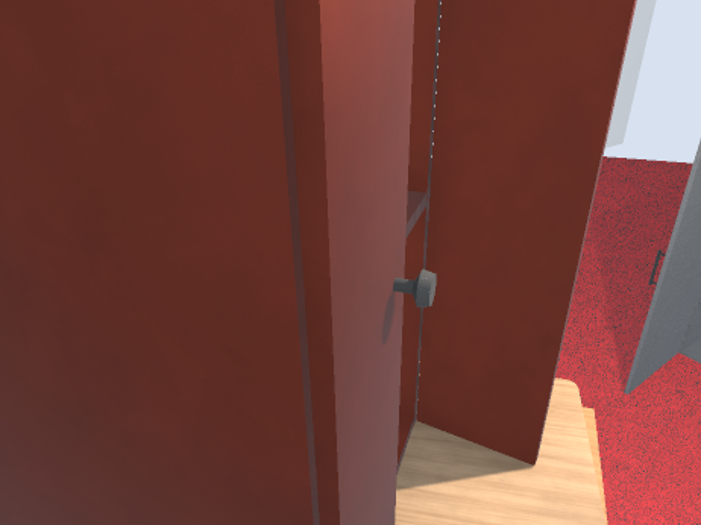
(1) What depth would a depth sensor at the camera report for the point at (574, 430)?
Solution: ~670 mm.
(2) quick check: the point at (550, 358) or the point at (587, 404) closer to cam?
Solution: The point at (550, 358).
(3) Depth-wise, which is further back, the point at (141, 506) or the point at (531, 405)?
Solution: The point at (531, 405).
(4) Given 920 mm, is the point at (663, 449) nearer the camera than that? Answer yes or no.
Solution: No.
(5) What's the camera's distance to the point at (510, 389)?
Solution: ~592 mm.
